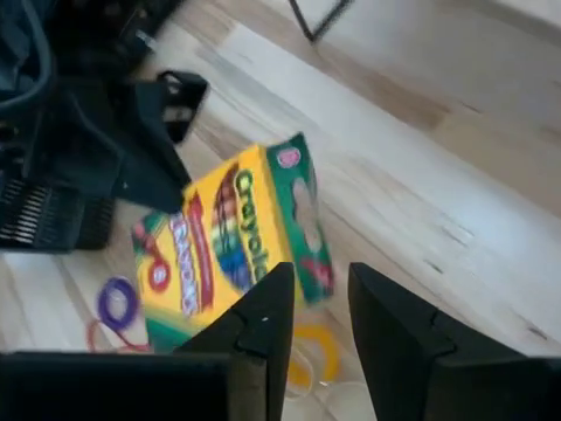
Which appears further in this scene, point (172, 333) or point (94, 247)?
point (94, 247)

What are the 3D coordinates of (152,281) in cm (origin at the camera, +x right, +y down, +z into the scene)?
(-6.3, 3.5, 18.7)

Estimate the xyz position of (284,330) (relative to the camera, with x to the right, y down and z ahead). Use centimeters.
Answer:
(0.1, 2.5, 8.0)

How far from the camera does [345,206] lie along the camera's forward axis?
0.33 metres

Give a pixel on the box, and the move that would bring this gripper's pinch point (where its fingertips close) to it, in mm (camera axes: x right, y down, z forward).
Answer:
(228,239), offset (-34, -7, 50)

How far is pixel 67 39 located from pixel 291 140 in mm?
138

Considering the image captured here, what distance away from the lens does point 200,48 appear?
0.46 meters

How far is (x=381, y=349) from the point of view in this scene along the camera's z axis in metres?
0.08

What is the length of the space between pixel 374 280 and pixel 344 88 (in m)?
0.31

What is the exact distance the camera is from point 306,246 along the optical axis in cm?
14.5

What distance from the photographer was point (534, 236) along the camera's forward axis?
26.6 centimetres

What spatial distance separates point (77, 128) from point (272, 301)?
0.15 m

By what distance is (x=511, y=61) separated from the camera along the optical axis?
0.30 m

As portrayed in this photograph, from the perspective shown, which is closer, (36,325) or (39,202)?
(36,325)

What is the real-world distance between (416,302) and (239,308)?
36 millimetres

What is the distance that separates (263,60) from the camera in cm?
41.2

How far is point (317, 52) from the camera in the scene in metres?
0.39

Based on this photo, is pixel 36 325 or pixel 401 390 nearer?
pixel 401 390
